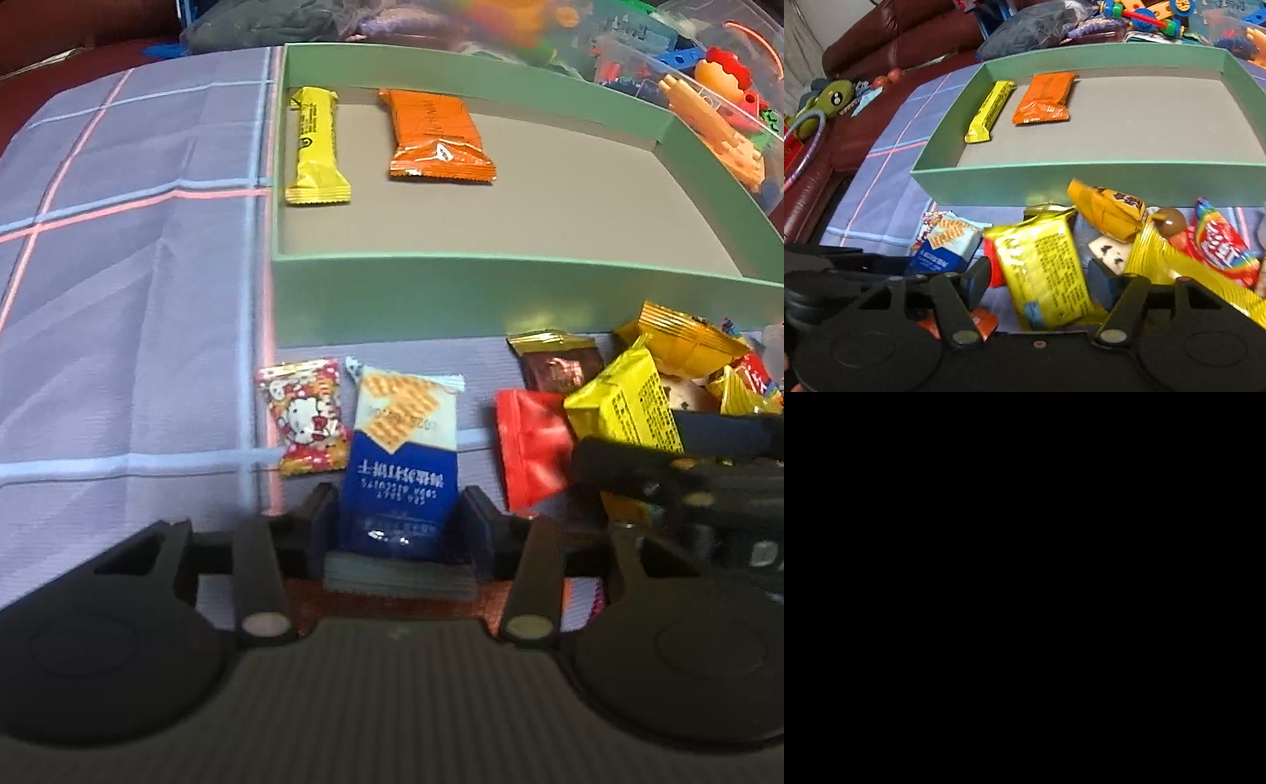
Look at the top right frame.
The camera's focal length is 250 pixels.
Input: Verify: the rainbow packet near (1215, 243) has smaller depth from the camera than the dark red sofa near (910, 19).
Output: yes
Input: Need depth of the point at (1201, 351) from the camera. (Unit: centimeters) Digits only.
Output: 4.0
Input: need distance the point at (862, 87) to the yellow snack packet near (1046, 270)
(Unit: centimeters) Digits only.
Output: 157.0
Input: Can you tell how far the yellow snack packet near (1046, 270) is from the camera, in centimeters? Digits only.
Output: 15.6
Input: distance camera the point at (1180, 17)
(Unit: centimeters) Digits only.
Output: 43.2
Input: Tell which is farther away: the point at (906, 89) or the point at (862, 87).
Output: point at (862, 87)
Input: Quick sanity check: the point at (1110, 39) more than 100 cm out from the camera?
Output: no
